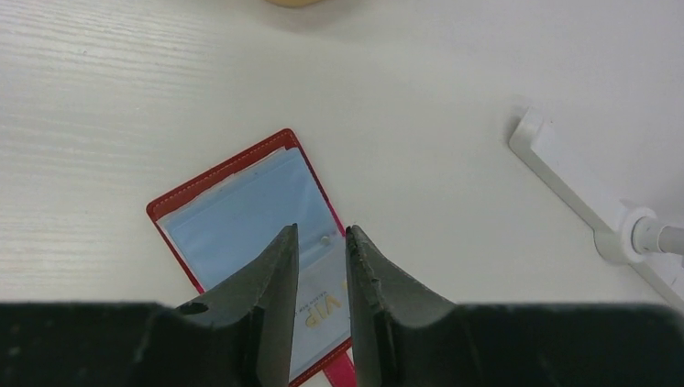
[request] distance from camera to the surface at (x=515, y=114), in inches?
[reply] Around 13.7 in.
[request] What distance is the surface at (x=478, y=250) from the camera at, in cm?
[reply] Roughly 33.9 cm from the viewpoint.
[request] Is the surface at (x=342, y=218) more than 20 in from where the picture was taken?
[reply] nope
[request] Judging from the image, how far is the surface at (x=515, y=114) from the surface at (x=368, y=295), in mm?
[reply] Around 315 mm.
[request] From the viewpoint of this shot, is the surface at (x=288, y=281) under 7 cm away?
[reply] nope
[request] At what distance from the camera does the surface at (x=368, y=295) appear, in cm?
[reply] Close to 8.4 cm.
